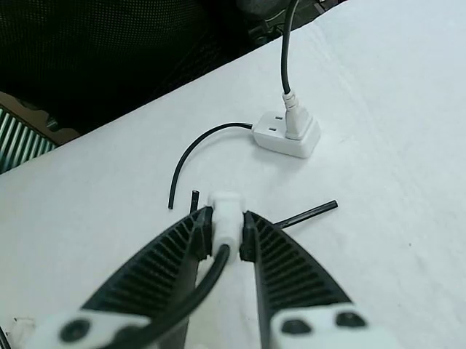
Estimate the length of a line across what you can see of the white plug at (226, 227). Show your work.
Physical span ≈ 1.2 cm
Edge pixels: (212, 227), (242, 227)
Span in pixels = 242 - 212 = 30 px
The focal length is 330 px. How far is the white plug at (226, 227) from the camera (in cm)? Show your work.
Depth = focal length · physical span / span in pixels = 330 · 1.2 / 30 = 13.2 cm
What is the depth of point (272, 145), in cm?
26.8
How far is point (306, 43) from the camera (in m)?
0.329
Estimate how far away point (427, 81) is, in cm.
25.0
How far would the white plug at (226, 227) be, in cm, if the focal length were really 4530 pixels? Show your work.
Depth = focal length · physical span / span in pixels = 4530 · 1.2 / 30 = 181.2 cm
